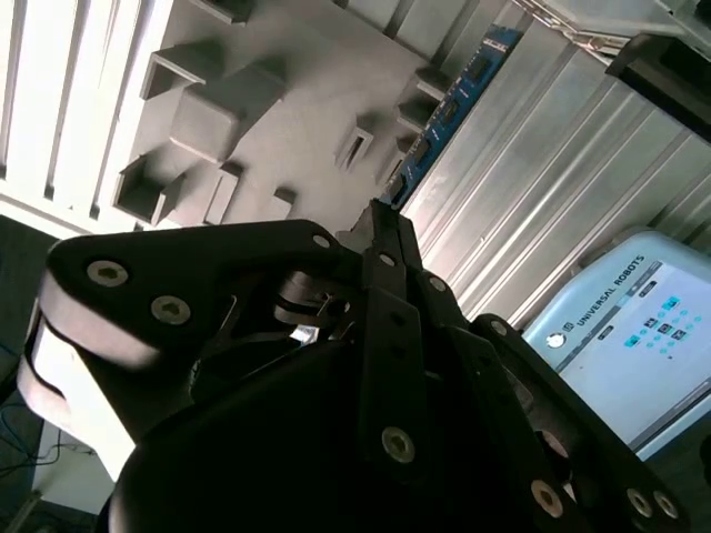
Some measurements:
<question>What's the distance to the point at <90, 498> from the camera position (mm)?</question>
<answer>Around 1916 mm.</answer>
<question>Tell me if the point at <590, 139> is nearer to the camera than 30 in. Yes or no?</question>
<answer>yes</answer>
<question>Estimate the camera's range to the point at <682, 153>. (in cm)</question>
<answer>34.7 cm.</answer>
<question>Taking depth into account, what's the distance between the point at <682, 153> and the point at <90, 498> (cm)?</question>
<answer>Approximately 239.8 cm.</answer>
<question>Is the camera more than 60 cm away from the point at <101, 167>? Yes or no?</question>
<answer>no</answer>
